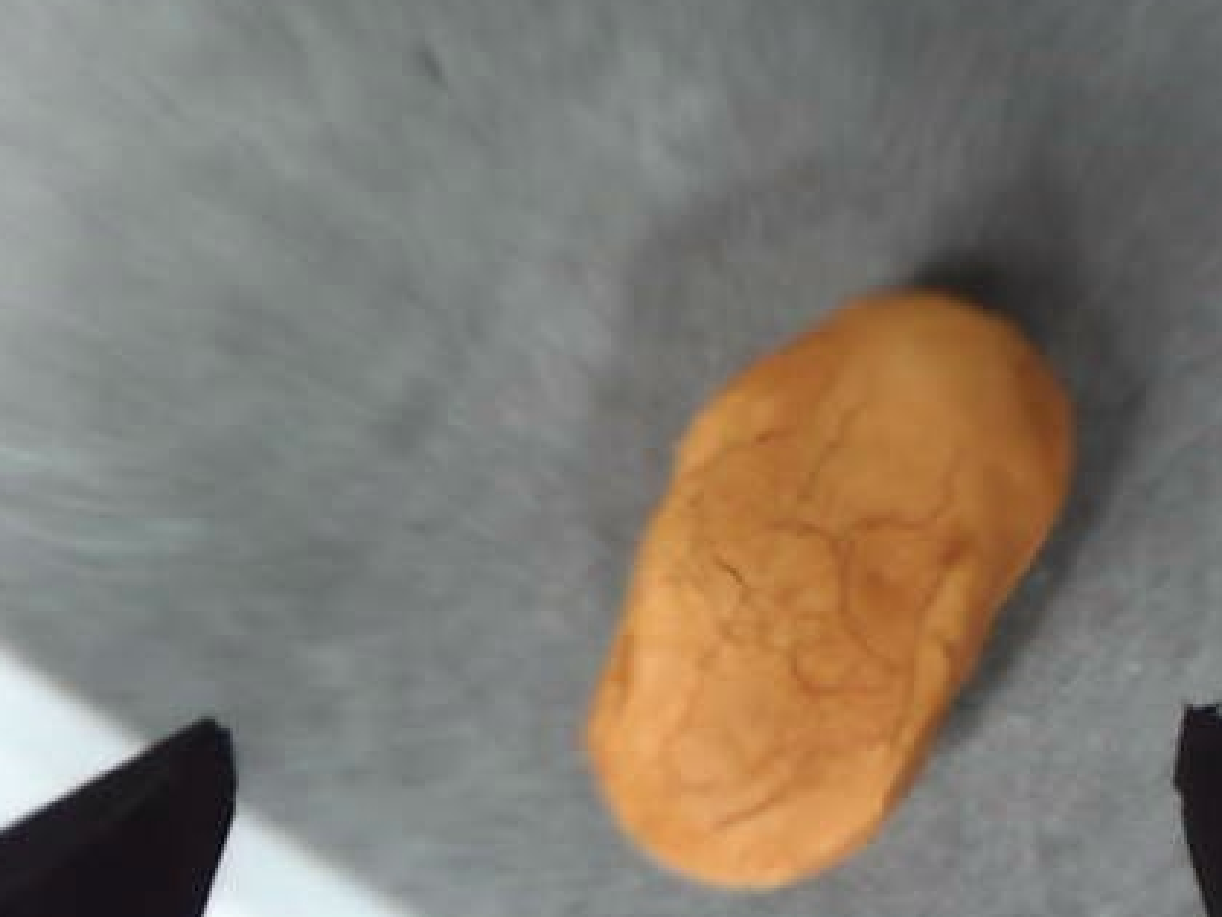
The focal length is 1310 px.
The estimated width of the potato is 4.7 centimeters.
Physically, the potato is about 8.7 centimeters in length.
